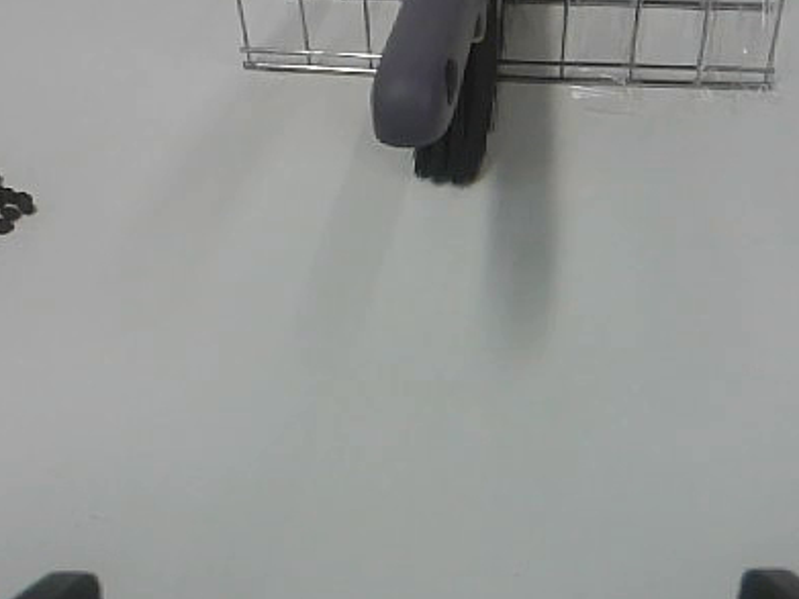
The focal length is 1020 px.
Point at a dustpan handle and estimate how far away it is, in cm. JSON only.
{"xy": [440, 23], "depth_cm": 36.7}
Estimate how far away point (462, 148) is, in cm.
51.9
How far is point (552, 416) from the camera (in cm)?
42.8
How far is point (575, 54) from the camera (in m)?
0.590
